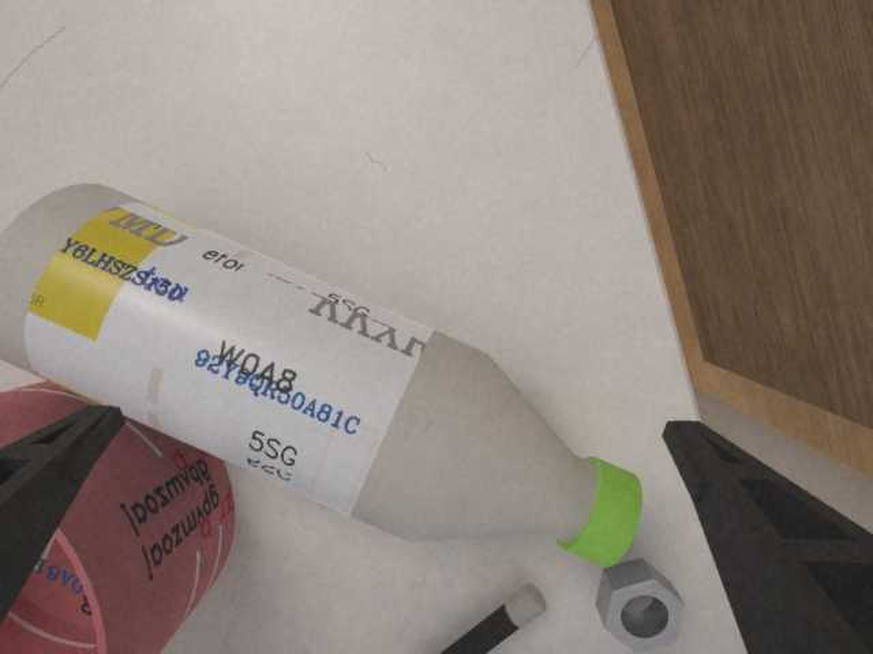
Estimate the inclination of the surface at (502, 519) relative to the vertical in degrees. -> roughly 58 degrees
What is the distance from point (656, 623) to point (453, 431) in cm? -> roughly 12.4 cm
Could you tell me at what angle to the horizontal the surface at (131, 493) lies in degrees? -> roughly 90 degrees
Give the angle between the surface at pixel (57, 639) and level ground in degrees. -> roughly 89 degrees
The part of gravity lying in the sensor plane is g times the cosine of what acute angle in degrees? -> roughly 82 degrees
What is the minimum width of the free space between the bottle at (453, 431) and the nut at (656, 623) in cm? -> roughly 2.8 cm
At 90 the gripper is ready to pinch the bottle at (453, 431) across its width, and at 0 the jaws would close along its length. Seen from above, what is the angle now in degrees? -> roughly 22 degrees
